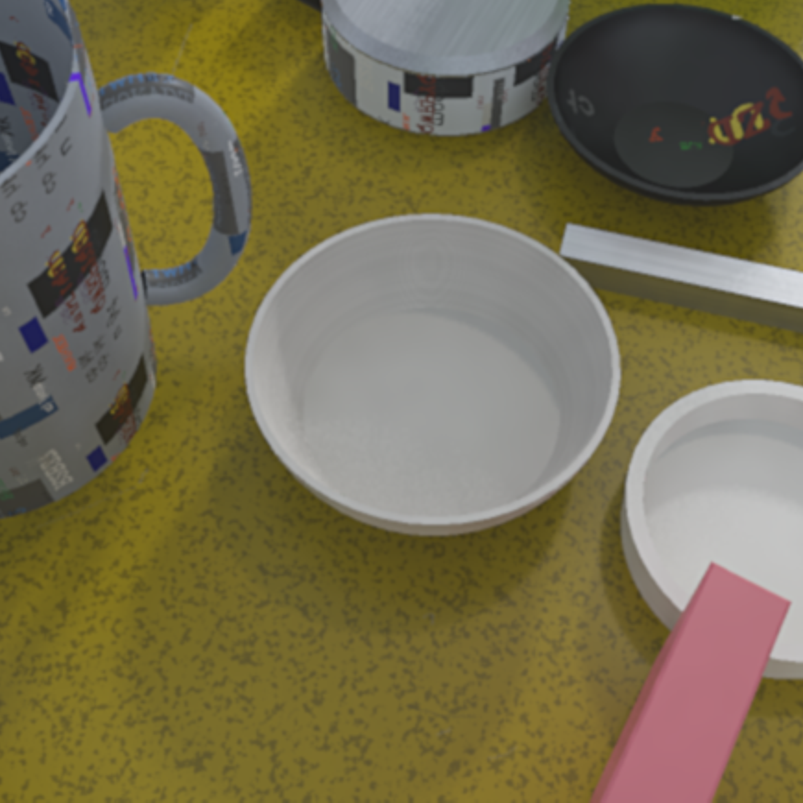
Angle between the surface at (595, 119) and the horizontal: 34°
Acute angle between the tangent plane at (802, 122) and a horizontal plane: 51°
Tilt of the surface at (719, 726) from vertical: 90°
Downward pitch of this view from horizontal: 58°
